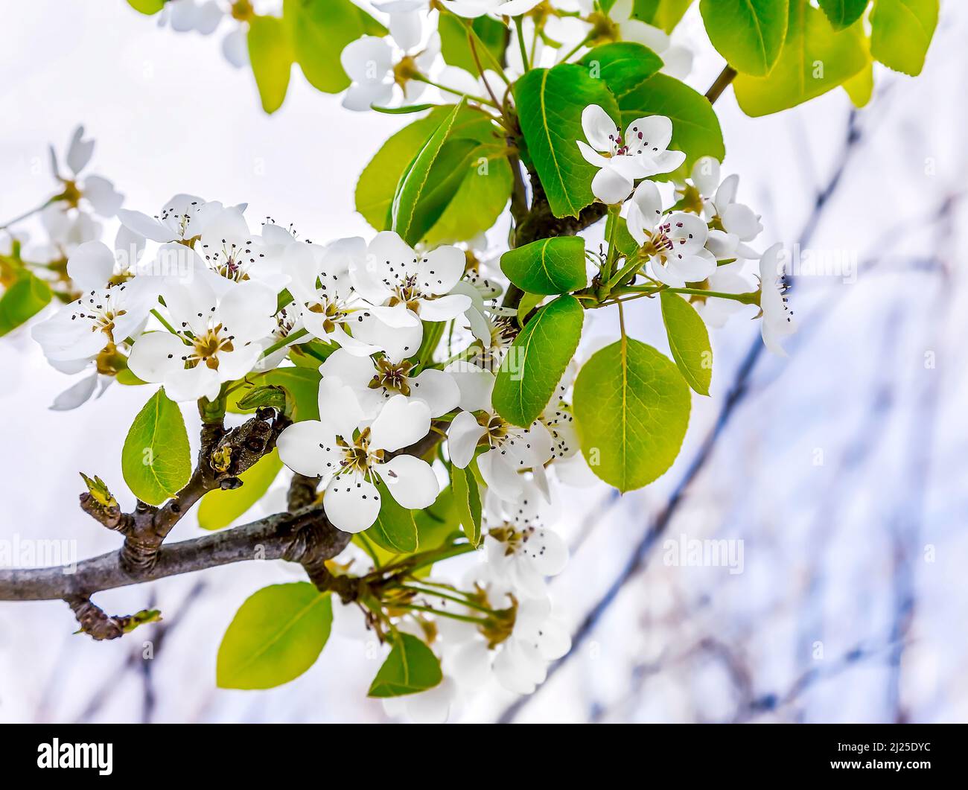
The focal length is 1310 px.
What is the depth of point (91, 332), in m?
0.233
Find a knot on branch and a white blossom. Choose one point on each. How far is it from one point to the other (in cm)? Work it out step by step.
Knot on branch: pixel (106, 621), depth ≈ 26.1 cm
White blossom: pixel (361, 456), depth ≈ 23.7 cm
Gap in the image plane ≈ 6.3 cm
Depth gap = 26.1 − 23.7 = 2.4 cm
Straight-line distance = √(gap in the image plane² + depth gap²) = √(6.3² + 2.4²) = 6.7 cm
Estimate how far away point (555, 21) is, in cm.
28.5
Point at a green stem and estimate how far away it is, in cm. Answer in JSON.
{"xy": [448, 599], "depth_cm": 29.5}
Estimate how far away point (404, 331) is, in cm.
22.6
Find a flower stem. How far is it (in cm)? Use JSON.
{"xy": [439, 613], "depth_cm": 29.6}
